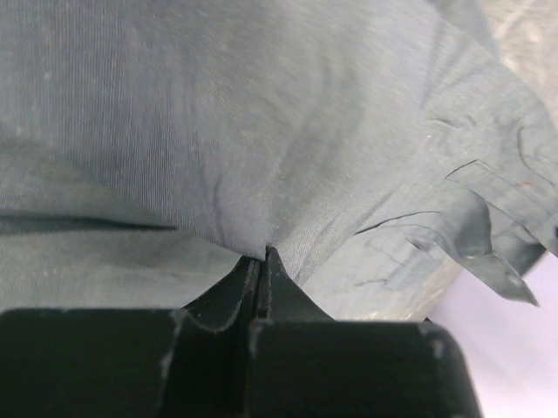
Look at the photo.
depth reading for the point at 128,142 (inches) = 5
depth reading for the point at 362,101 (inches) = 8
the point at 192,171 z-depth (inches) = 6
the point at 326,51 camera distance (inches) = 6
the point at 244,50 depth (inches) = 5
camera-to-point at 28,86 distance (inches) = 4
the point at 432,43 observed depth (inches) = 8
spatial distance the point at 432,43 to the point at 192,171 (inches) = 6
